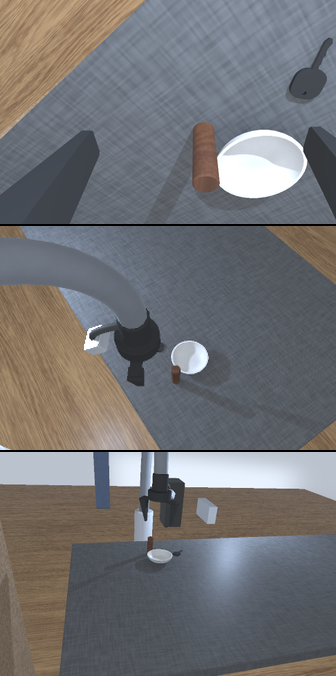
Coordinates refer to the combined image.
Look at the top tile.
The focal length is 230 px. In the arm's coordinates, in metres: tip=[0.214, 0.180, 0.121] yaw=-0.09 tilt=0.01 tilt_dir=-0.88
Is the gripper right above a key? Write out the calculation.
Key: at (310, 77)
Going straight down, the gripper lands at: (198, 62)
Error right in the picture ≈ 0.090 m
Error up in the picture ≈ -0.013 m
Picture right, in the arm's axes = (cos(yaw), sin(yaw)) = (cos(-0.09), sin(-0.09)) = (0.996, -0.090)
Picture up, in the arm's axes = (-sin(yaw), cos(yaw)) = (0.090, 0.996)
Move = error right * picture right + error up * picture up = 0.090 * (0.996, -0.090) + (-0.013) * (0.090, 0.996) = (0.088, -0.021) m
New position = tip + move = (0.214, 0.180) + (0.088, -0.021) = (0.302, 0.159) m
Distance to move = sqrt(0.088^2 + (-0.021)^2) = 0.090 m
Lined up (within 0.02 m)? 0.090 >= 0.02, so no
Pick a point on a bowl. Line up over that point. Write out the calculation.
Bowl: at (260, 163)
Going straight down, the gripper lands at: (198, 62)
Error right in the picture ≈ 0.062 m
Error up in the picture ≈ -0.110 m
Picture right, in the arm's axes = (cos(yaw), sin(yaw)) = (cos(-0.09), sin(-0.09)) = (0.996, -0.090)
Picture up, in the arm's axes = (-sin(yaw), cos(yaw)) = (0.090, 0.996)
Move = error right * picture right + error up * picture up = 0.062 * (0.996, -0.090) + (-0.110) * (0.090, 0.996) = (0.052, -0.115) m
New position = tip + move = (0.214, 0.180) + (0.052, -0.115) = (0.266, 0.065) m
Distance to move = sqrt(0.052^2 + (-0.115)^2) = 0.126 m
Lined up before moving (within 0.02 m)? 0.126 >= 0.02, so no
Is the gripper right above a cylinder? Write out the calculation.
Cylinder: at (204, 158)
Going straight down, the gripper lands at: (198, 62)
Error right in the picture ≈ 0.003 m
Error up in the picture ≈ -0.057 m
Picture right, in the arm's axes = (cos(yaw), sin(yaw)) = (cos(-0.09), sin(-0.09)) = (0.996, -0.090)
Picture up, in the arm's axes = (-sin(yaw), cos(yaw)) = (0.090, 0.996)
Move = error right * picture right + error up * picture up = 0.003 * (0.996, -0.090) + (-0.057) * (0.090, 0.996) = (-0.002, -0.057) m
New position = tip + move = (0.214, 0.180) + (-0.002, -0.057) = (0.212, 0.123) m
Distance to move = sqrt((-0.002)^2 + (-0.057)^2) = 0.057 m
Lined up (within 0.02 m)? 0.057 >= 0.02, so no
